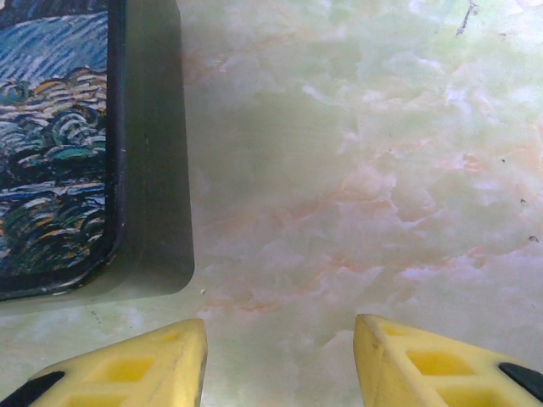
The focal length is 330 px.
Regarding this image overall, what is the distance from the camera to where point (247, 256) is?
158 millimetres

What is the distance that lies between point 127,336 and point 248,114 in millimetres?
124

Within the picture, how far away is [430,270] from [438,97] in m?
0.097

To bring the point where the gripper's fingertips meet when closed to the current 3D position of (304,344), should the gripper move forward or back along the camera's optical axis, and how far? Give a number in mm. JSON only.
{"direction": "forward", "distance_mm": 53}

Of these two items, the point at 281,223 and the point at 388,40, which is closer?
the point at 281,223

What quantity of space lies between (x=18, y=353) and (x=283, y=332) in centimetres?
11.8

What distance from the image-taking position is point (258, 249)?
158 millimetres

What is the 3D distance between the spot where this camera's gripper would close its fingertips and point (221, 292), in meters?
0.065

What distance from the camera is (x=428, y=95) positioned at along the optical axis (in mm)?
183

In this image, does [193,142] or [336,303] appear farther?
[193,142]

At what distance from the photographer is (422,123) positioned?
0.585 ft

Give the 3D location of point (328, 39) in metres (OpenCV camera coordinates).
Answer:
(0.032, -0.097, 0.194)

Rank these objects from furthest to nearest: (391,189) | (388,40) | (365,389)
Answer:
(388,40), (391,189), (365,389)

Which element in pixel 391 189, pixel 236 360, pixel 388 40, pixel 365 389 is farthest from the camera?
pixel 388 40

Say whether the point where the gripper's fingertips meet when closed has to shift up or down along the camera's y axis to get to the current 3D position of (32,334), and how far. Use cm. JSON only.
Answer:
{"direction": "down", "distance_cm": 2.2}

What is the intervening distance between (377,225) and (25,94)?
0.473ft

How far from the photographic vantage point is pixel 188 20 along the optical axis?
0.198m

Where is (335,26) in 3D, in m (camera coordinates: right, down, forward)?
(0.037, -0.106, 0.197)

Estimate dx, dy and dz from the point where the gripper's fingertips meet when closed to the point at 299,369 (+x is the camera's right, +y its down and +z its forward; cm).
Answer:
(0.9, 3.6, 5.1)

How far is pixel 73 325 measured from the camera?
149mm

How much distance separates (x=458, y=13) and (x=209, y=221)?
0.638ft

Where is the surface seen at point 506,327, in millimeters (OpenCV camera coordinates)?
(106, 56, 148)

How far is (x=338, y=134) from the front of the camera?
176 mm

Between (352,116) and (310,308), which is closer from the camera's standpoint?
(310,308)

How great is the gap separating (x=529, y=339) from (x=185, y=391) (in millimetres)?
154

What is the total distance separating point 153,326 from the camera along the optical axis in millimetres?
149

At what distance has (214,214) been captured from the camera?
0.163m
